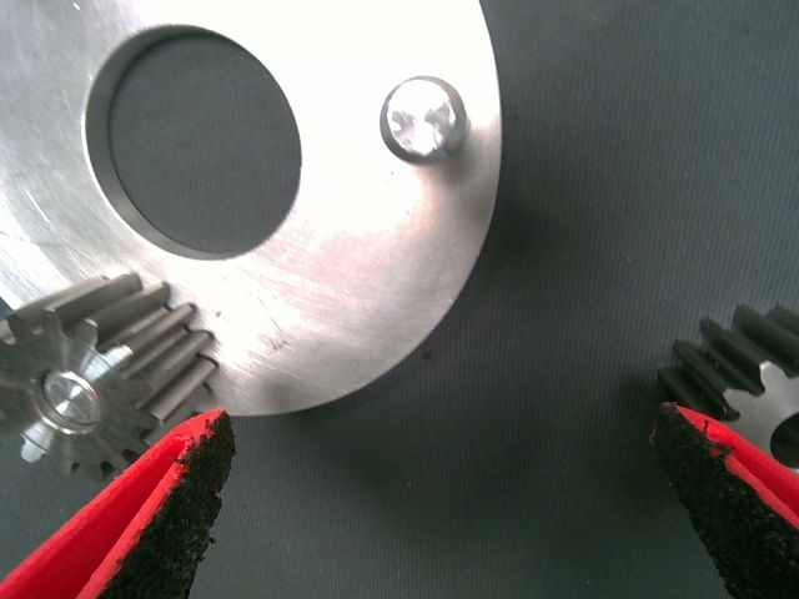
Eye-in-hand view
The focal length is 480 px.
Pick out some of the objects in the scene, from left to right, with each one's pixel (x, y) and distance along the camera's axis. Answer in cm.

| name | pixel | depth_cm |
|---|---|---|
| silver metal gear | [94, 372] | 9.6 |
| round metal plate | [373, 248] | 11.1 |
| silver metal gear | [747, 378] | 9.7 |

